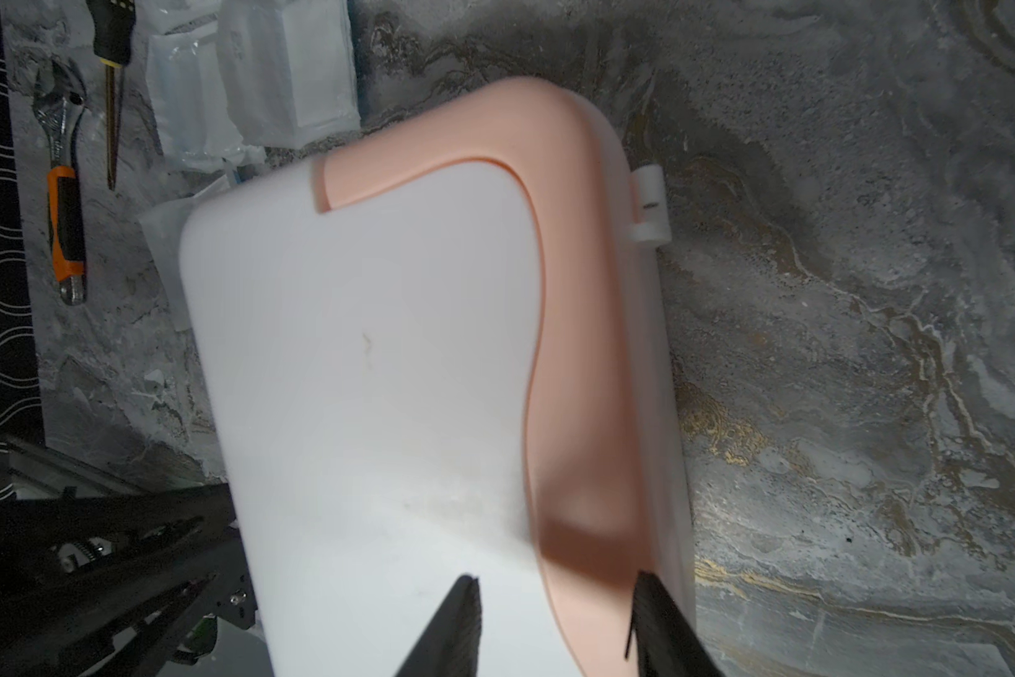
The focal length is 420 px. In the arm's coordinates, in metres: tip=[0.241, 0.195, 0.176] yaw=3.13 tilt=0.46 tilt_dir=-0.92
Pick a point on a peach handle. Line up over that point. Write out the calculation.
Peach handle: at (584, 385)
Going straight down, the gripper lands at: (582, 560)
Gap right in the picture: about -0.001 m
Gap up in the picture: about 0.044 m
Picture right, in the arm's axes = (cos(yaw), sin(yaw)) = (cos(3.13), sin(3.13)) = (-1.000, 0.012)
Picture up, in the arm's axes = (-sin(yaw), cos(yaw)) = (-0.012, -1.000)
Move = gap right * picture right + gap up * picture up = -0.001 * (-1.000, 0.012) + 0.044 * (-0.012, -1.000) = (0.000, -0.044) m
Goal = tip + move = (0.241, 0.195) + (0.000, -0.044) = (0.241, 0.151) m
Distance to move = sqrt(0.000^2 + (-0.044)^2) = 0.044 m
Lined up before the move (within 0.02 m)? 0.044 >= 0.02, so no
